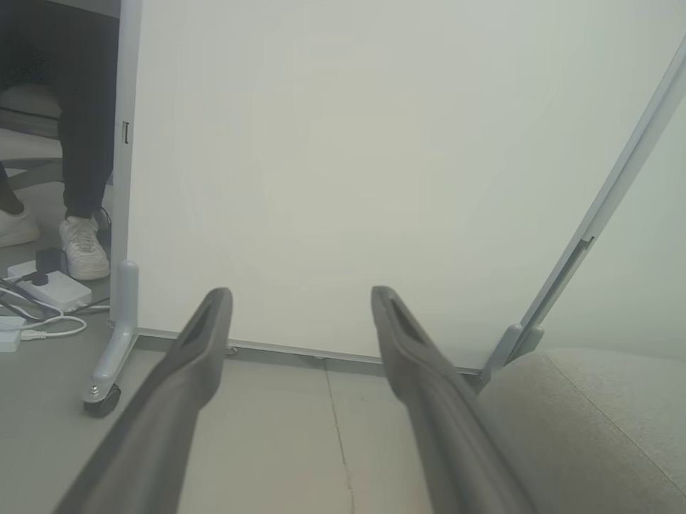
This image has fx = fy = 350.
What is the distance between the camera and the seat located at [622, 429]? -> About 19.6 inches
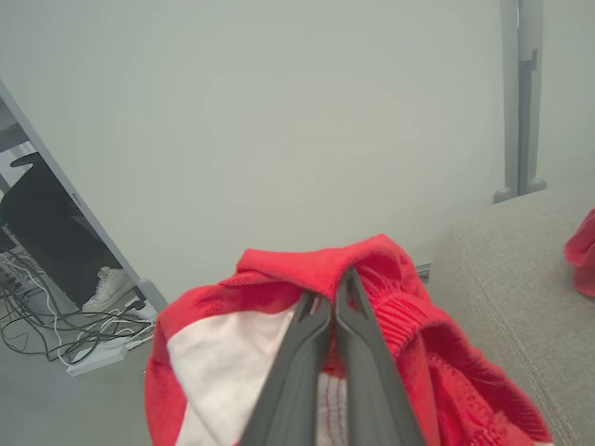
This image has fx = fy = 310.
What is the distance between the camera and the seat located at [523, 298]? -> About 10.4 inches
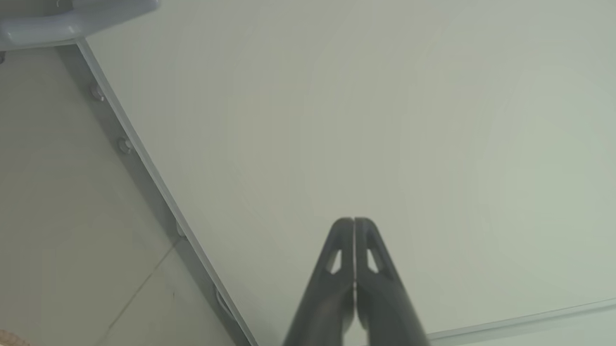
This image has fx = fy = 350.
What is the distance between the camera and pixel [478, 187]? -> About 28.5 inches
